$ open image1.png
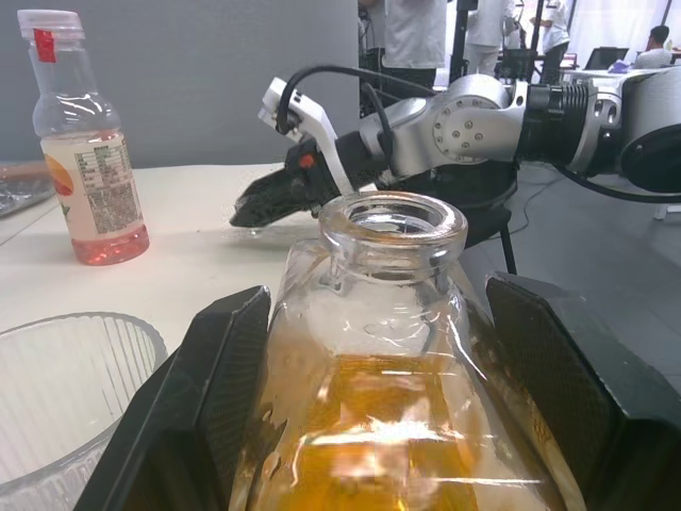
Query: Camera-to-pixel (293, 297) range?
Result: About 3.7 inches from the camera.
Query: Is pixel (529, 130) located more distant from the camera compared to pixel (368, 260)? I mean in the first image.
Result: yes
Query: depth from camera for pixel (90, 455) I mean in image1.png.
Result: Estimated at 3.7 inches.
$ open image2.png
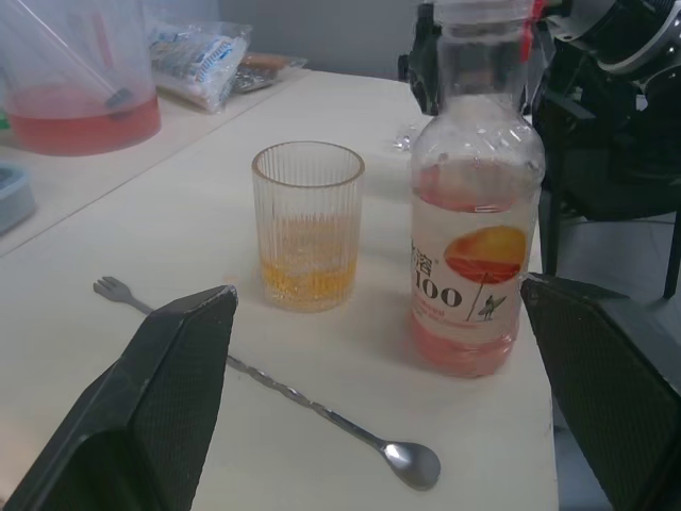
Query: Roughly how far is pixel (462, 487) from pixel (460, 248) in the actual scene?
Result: That's roughly 4.3 inches.
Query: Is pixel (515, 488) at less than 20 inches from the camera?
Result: yes
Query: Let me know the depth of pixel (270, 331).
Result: Approximately 10.5 inches.
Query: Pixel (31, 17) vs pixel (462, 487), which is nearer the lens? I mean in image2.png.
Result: Pixel (462, 487) is closest.
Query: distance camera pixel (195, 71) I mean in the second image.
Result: I'd say 21.7 inches.
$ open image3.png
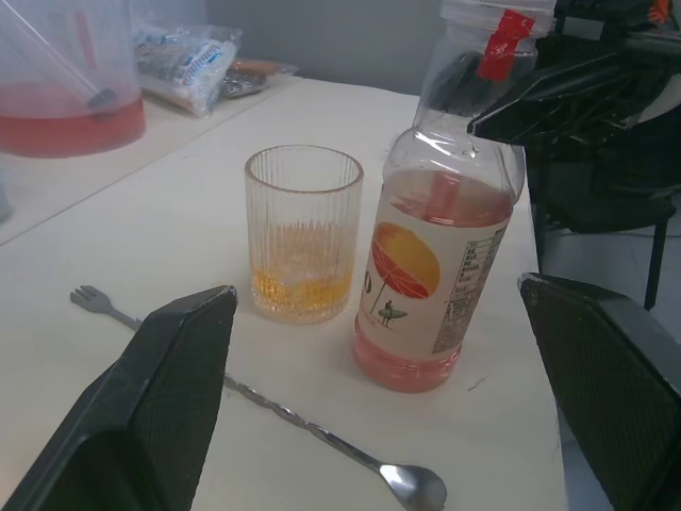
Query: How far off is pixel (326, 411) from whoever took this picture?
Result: 8.6 inches from the camera.
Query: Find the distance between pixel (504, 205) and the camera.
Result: It's 6.8 inches away.
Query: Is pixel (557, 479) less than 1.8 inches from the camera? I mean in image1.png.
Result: no
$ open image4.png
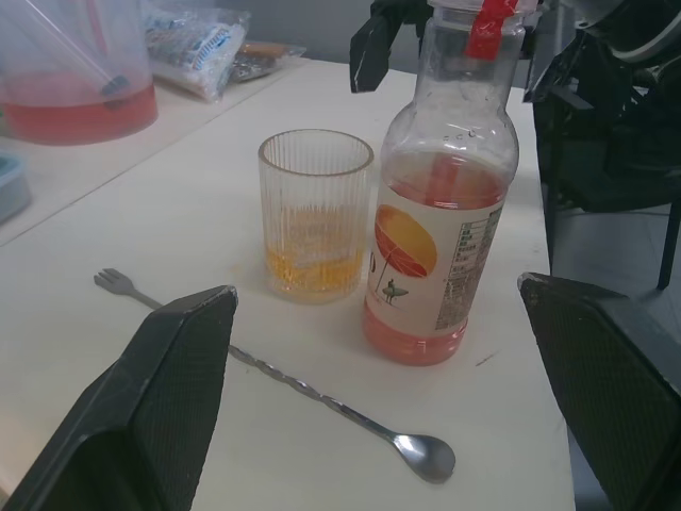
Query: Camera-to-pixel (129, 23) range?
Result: Its depth is about 17.0 inches.
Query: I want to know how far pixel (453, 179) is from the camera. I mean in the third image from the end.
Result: I'd say 7.2 inches.
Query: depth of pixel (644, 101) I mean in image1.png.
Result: Around 10.4 inches.
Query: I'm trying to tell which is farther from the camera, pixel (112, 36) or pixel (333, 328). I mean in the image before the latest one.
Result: Pixel (112, 36), it's more distant.
